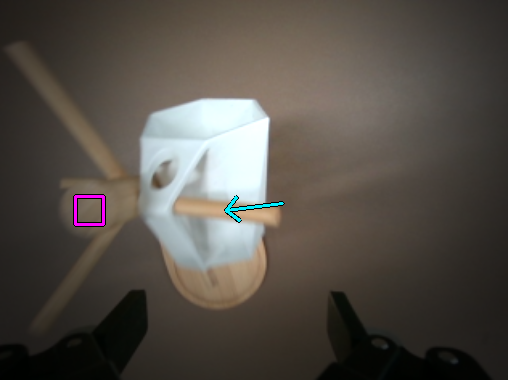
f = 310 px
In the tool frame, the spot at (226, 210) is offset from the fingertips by four millimetres to the left, fifty-five millimetres up and seven millimetres back.
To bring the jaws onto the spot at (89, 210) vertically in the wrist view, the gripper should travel fifty-seven millimetres up.
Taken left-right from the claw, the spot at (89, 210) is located sixty-two millimetres to the left.
